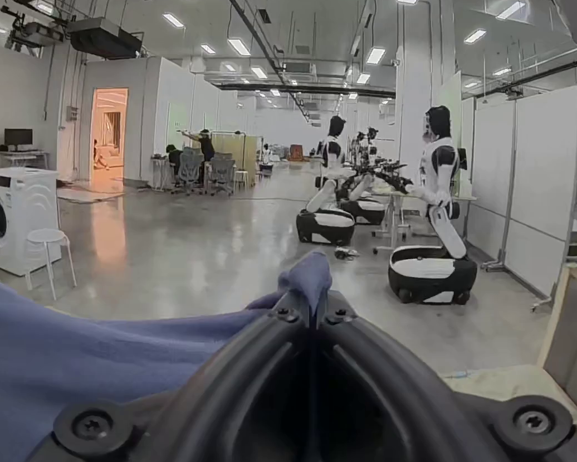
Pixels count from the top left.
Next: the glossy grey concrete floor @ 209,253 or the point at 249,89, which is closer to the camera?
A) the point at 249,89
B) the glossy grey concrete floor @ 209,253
B)
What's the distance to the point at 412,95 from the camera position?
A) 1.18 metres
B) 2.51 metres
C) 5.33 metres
C)
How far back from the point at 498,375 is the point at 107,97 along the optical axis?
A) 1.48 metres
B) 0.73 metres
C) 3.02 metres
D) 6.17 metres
D)
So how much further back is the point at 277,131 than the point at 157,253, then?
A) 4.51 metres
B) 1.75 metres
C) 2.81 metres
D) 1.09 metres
A)
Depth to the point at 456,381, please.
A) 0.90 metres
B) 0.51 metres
A)
